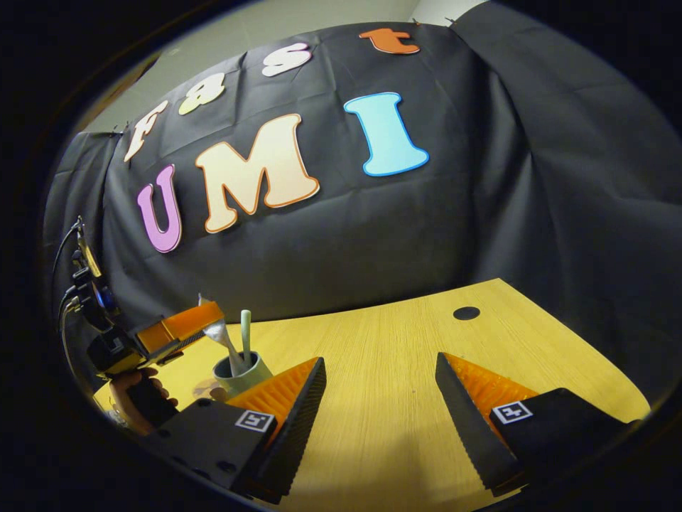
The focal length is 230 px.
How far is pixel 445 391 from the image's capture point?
10.3 cm

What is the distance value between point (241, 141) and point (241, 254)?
387 millimetres

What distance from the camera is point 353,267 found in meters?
0.567

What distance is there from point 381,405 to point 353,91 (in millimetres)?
805

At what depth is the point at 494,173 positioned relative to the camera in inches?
18.18

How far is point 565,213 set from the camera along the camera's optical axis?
0.359m

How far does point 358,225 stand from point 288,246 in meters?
0.193

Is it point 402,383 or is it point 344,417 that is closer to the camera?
point 344,417

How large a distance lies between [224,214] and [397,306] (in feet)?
1.805

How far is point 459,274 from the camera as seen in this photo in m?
0.523

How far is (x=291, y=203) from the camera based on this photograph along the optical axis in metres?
0.572

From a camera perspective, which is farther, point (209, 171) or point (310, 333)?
point (209, 171)

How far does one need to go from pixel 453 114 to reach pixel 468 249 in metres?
0.430

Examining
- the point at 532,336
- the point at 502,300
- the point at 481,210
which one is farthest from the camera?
the point at 481,210

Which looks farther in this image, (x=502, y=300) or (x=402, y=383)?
(x=502, y=300)

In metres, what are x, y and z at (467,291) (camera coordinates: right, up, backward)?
(0.264, -0.086, -0.425)

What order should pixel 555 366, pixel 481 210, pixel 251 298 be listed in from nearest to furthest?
pixel 555 366 < pixel 481 210 < pixel 251 298

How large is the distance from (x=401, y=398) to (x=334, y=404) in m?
0.086

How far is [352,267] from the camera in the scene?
56.7 cm

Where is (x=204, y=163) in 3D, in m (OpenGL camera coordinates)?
(-0.448, 0.329, -0.579)

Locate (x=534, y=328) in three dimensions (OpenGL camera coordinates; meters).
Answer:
(0.268, -0.117, -0.221)

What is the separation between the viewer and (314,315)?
618 millimetres

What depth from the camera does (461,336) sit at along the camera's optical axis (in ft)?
0.942
